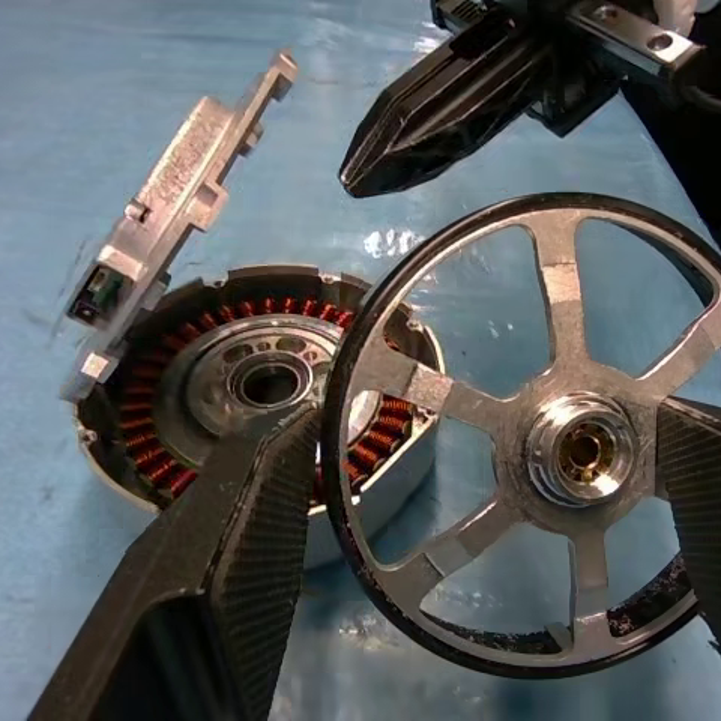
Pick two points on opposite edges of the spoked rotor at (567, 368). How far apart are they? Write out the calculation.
Real size: about 8.5 cm
Opposite edges: (438, 652), (642, 206)
Size in the image = sqrt((642 - 438)^2 + (652 - 206)^2) = 490 px
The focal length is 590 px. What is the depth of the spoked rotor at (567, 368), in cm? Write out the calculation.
Distance from the camera = focal length * real size / size in the image = 590 * 8.5 / 490 = 10.2 cm
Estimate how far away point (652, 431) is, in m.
0.10
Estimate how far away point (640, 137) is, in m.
0.37
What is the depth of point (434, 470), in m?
0.17
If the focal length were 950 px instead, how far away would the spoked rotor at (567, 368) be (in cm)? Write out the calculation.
Distance from the camera = focal length * real size / size in the image = 950 * 8.5 / 490 = 16.5 cm
